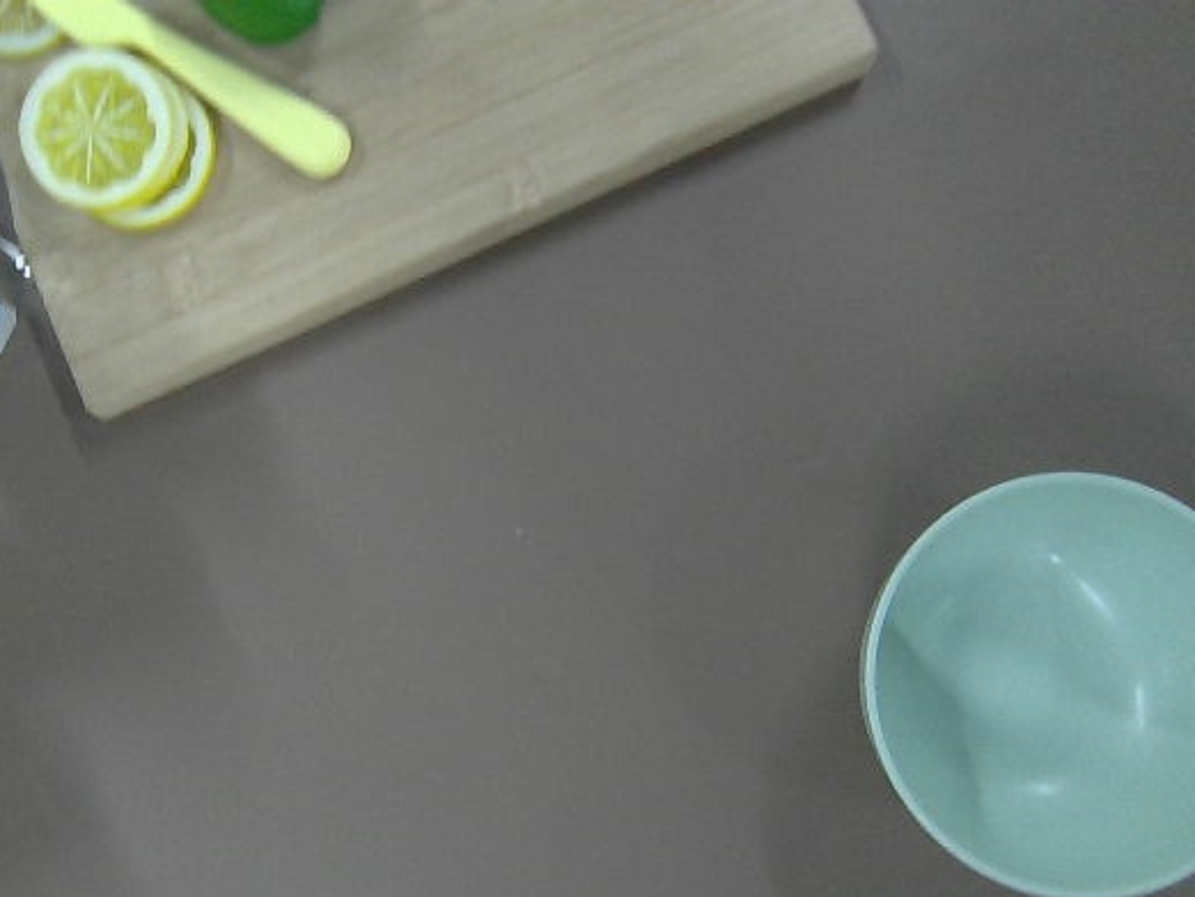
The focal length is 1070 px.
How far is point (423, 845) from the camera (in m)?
0.406
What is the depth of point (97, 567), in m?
0.420
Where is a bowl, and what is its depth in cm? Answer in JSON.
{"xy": [1028, 643], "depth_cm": 40.1}
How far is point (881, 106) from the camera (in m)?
0.415
